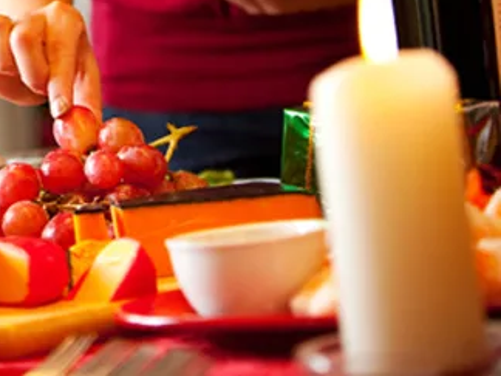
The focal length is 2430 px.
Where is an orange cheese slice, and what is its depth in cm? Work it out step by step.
Position in the image: (206, 214)
Opposite edges: (115, 229), (314, 197)
Size in pixels = √((314 - 115)² + (229 - 197)²) = 202 px
True size ≈ 12.0 cm
Depth = focal length · true size / size in pixels = 2430 · 12.0 / 202 = 144.4 cm
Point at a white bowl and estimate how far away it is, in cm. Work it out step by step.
Position in the image: (248, 265)
Opposite edges: (177, 279), (327, 249)
Size in pixels = √((327 - 177)² + (279 - 249)²) = 153 px
True size ≈ 7.8 cm
Depth = focal length · true size / size in pixels = 2430 · 7.8 / 153 = 123.9 cm
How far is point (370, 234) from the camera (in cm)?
106.9
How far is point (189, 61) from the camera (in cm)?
208.1
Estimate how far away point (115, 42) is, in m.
2.15
